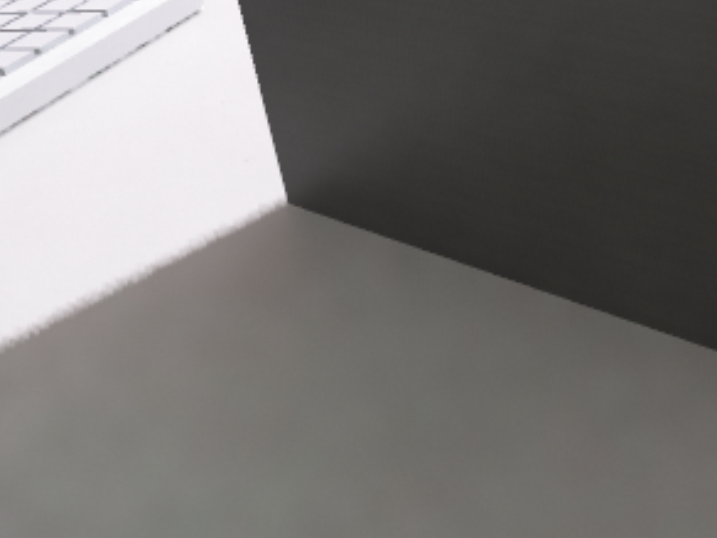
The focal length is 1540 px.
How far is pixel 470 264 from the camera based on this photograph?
0.369 meters

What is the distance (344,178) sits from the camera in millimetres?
397

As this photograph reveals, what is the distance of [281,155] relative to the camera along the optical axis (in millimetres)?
417

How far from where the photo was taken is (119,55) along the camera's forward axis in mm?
571

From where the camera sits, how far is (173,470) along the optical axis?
1.046 feet
